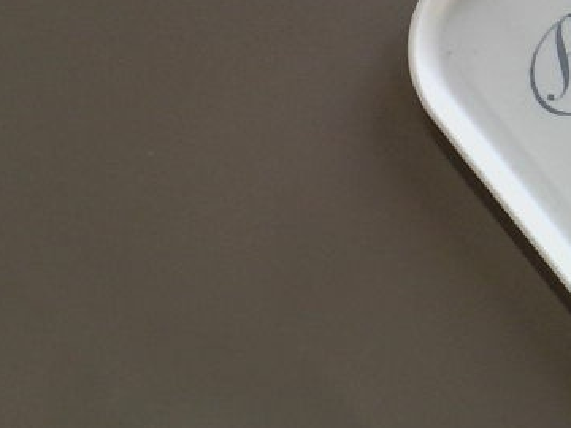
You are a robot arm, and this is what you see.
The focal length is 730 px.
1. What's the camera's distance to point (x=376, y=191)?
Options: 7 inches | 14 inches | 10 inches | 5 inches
10 inches
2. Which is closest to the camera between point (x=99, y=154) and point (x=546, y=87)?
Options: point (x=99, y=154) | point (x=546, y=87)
point (x=546, y=87)
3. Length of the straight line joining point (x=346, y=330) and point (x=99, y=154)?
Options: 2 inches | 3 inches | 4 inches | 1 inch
4 inches
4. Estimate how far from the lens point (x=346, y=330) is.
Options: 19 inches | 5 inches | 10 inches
10 inches
